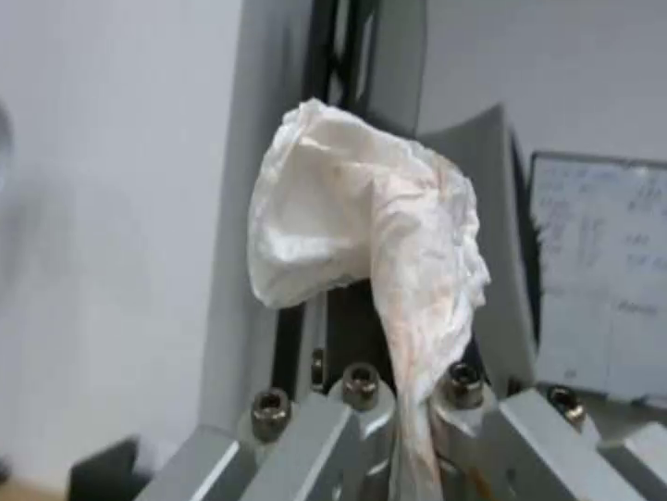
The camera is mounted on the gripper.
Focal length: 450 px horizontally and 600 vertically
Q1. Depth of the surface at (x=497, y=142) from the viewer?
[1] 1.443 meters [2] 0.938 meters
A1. [1] 1.443 meters

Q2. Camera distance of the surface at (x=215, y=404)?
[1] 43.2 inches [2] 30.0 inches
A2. [2] 30.0 inches

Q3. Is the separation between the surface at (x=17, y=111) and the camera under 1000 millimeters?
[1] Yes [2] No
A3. [1] Yes

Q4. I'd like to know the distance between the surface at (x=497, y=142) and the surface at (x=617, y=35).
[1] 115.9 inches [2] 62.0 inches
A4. [2] 62.0 inches

